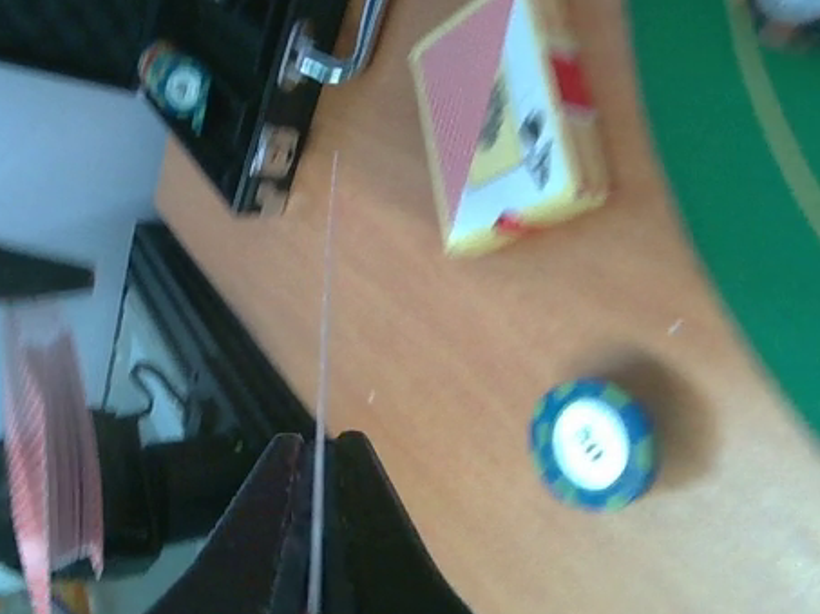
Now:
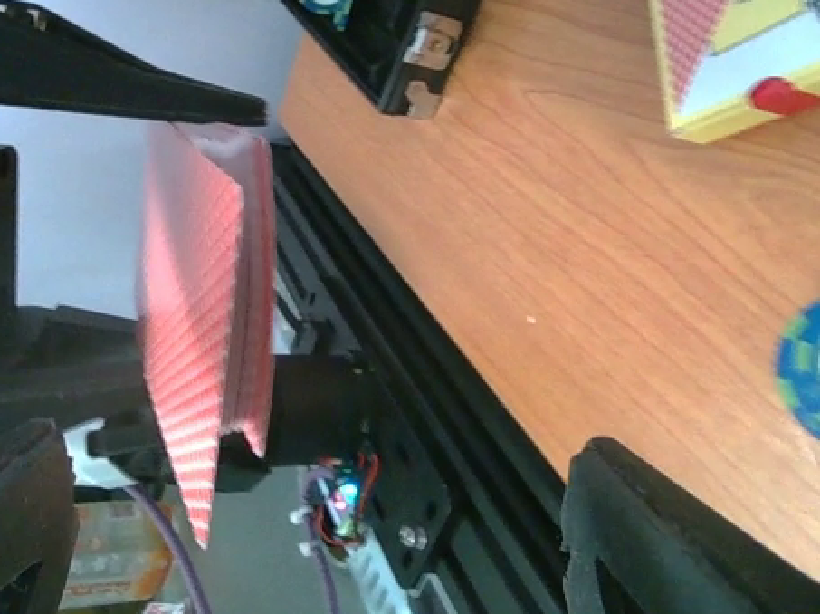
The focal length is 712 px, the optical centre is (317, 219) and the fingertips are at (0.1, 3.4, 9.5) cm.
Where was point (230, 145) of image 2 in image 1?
[49, 336]
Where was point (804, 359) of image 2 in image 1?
[544, 436]
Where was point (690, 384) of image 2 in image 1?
[486, 453]
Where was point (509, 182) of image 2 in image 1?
[346, 277]
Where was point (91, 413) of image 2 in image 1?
out of view
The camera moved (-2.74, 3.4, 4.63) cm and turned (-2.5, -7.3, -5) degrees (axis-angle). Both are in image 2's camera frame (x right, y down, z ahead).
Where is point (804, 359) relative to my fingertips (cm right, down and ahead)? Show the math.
Match in image 1: (544, 436)
Lens distortion: small
Without the rotation = (544, 436) rotated by (2.5, 7.3, 5) degrees = (625, 436)
Shift in x = 625 - 804 = -179 px
Pixels from centre = 625 - 317 = 308 px
Depth = (focal length * move right - pixels from centre * move ahead) / shift = (712 * (-2.74) - 308 * 4.63) / (-179) = (-1950.88 - 1426.04) / (-179) = -3376.92 / (-179) = 18.9 cm
Right of the camera ~ 13.1 cm
Down from the camera ~ 3.8 cm
From the fingertips = (right, down, depth) - fingertips = (13.1, 3.8, 18.9) - (0.1, 3.4, 9.5) = (13.0, 0.4, 9.4) cm
Between the fingers? no
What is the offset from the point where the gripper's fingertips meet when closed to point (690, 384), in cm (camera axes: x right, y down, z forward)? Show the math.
Match in image 1: (486, 453)
Lens distortion: small
Without the rotation = (486, 453) rotated by (2.5, 7.3, 5) degrees = (562, 445)
Shift in x = 562 - 690 = -128 px
Pixels from centre = 562 - 317 = 245 px
Depth = (focal length * move right - pixels from centre * move ahead) / shift = (712 * (-2.74) - 245 * 4.63) / (-128) = (-1950.88 - 1134.35) / (-128) = -3085.23 / (-128) = 24.1 cm
Right of the camera ~ 12.8 cm
Down from the camera ~ 5.7 cm
From the fingertips = (right, down, depth) - fingertips = (12.8, 5.7, 24.1) - (0.1, 3.4, 9.5) = (12.7, 2.3, 14.6) cm
Between the fingers? no
